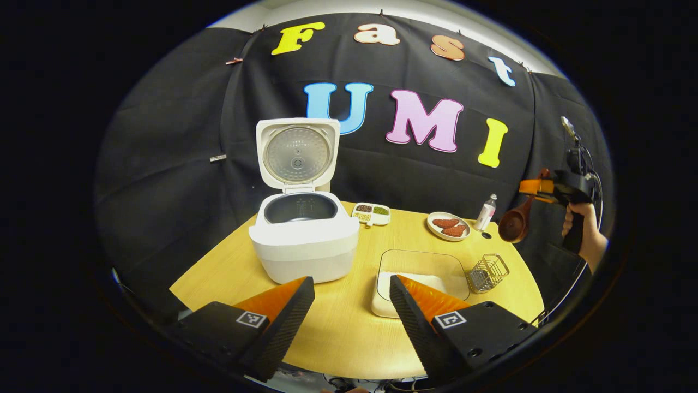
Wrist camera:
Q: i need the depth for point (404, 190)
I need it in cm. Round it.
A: 81
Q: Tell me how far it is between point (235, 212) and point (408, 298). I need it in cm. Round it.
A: 110
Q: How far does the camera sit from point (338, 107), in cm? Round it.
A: 70
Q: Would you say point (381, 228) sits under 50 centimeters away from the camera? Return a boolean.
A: False
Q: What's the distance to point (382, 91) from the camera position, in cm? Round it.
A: 64
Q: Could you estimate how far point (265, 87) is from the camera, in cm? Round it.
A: 65
